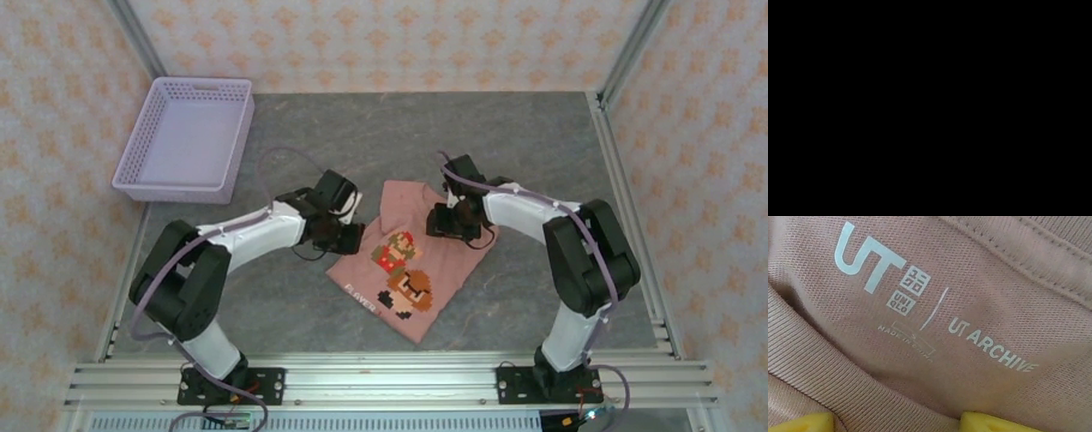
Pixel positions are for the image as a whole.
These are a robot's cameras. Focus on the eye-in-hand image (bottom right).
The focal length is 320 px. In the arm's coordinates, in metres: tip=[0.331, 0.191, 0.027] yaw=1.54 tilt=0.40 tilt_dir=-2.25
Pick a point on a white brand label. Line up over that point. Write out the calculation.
White brand label: pixel (878, 265)
Going straight down, the gripper lands at: (898, 426)
Offset right in the picture ~ -0.003 m
Offset up in the picture ~ 0.047 m
Picture right, in the arm's axes = (cos(yaw), sin(yaw)) = (cos(1.54), sin(1.54)) = (0.031, 1.000)
Picture up, in the arm's axes = (-sin(yaw), cos(yaw)) = (-1.000, 0.031)
Move = offset right * picture right + offset up * picture up = -0.003 * (0.031, 1.000) + 0.047 * (-1.000, 0.031) = (-0.047, -0.002) m
New position = tip + move = (0.331, 0.191) + (-0.047, -0.002) = (0.284, 0.189) m
Length of the move = sqrt((-0.047)**2 + (-0.002)**2) = 0.047 m
Lined up before the move (within 0.02 m)? 0.047 >= 0.02, so no
